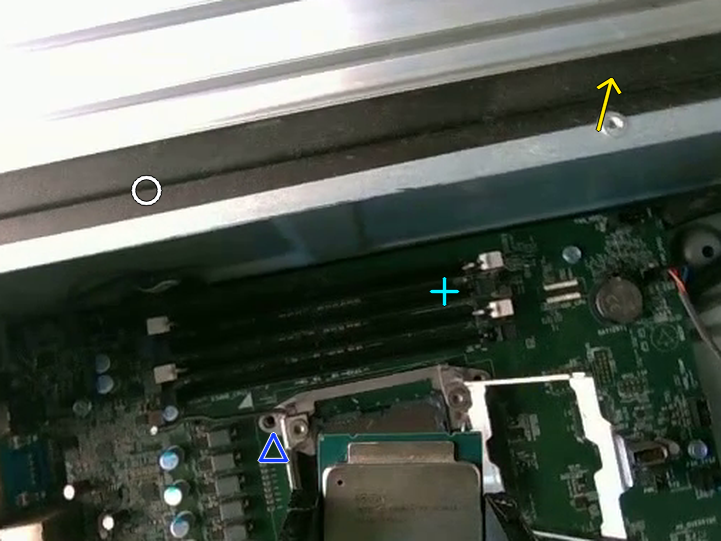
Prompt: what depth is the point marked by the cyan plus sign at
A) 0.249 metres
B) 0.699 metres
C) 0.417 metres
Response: A

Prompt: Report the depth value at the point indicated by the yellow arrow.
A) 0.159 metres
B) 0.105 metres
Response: B

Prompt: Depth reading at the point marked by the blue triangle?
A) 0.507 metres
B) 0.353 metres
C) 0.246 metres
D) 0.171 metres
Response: C

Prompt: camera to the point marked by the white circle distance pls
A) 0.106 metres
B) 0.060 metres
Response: A

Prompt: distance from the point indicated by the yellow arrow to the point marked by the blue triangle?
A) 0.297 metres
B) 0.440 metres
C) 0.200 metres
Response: C

